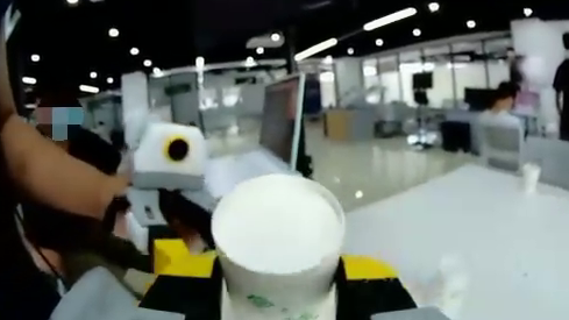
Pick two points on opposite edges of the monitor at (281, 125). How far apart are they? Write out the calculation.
Real size ≈ 21.1 cm
Endpoints: (278, 155), (286, 77)
Apparent size = √((286 − 278)² + (155 − 77)²) = 78 px
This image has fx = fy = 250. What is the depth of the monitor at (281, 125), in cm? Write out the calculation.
Distance from the camera = focal length × real size ÷ apparent size = 250 × 21.1 ÷ 78 = 67.6 cm
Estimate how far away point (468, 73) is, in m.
4.008
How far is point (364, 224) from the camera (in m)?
0.602
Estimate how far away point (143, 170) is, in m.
0.202
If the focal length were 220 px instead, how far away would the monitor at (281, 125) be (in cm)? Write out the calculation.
Distance from the camera = focal length × real size ÷ apparent size = 220 × 21.1 ÷ 78 = 59.5 cm
